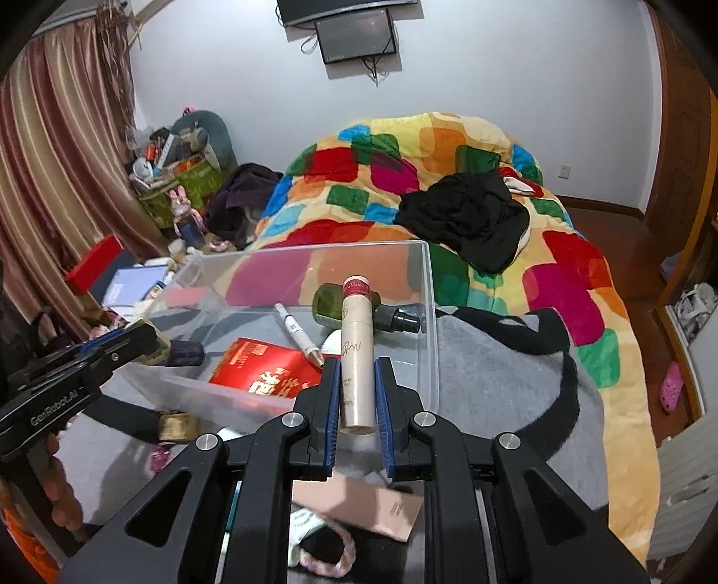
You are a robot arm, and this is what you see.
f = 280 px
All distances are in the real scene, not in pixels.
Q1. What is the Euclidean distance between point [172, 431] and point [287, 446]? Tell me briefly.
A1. My estimate is 0.195 m.

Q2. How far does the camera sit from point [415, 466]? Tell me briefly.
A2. It's roughly 0.065 m from the lens.

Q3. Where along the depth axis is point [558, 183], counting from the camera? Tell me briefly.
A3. It's roughly 1.380 m from the lens.

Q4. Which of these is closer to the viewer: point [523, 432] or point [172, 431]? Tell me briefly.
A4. Point [523, 432] is in front.

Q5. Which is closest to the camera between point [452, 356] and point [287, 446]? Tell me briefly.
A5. point [287, 446]

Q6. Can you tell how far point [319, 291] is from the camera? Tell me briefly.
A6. It's roughly 0.249 m from the lens.

